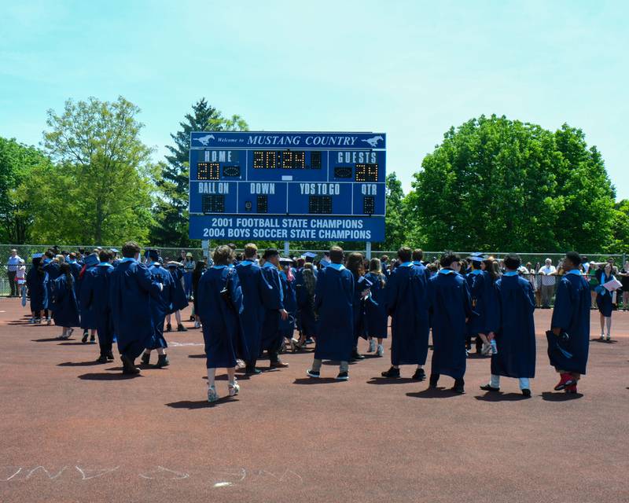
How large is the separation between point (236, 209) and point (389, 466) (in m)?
25.1

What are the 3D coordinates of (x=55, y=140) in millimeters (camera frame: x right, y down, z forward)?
(-17959, -7712, 53750)

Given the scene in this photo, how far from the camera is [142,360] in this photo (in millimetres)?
12344

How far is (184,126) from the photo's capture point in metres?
73.9

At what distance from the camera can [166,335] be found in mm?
17828

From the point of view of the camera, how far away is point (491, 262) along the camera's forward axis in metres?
14.8

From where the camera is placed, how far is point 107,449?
6.63 m

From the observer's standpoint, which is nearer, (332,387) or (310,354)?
(332,387)

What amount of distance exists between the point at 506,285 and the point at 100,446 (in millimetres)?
5925

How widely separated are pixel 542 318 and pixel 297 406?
17.3 m

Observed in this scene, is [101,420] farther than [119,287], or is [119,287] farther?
[119,287]

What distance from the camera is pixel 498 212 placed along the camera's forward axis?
51.3m

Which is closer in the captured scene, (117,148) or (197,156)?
(197,156)

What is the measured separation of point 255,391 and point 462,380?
2.71 meters

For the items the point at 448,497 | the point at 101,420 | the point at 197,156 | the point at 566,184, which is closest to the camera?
the point at 448,497

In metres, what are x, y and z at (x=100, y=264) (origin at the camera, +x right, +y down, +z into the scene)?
(-3.74, 0.23, 13.54)

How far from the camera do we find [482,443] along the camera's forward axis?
7039mm

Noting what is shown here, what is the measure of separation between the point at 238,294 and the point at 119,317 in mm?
2530

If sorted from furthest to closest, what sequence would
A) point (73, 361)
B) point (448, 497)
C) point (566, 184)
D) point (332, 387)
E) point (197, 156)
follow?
point (566, 184), point (197, 156), point (73, 361), point (332, 387), point (448, 497)

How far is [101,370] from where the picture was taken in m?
11.6

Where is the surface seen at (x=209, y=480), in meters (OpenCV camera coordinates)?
(-0.78, 1.70, 5.74)

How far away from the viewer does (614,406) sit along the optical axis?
30.1 feet

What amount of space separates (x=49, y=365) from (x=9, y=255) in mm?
23619
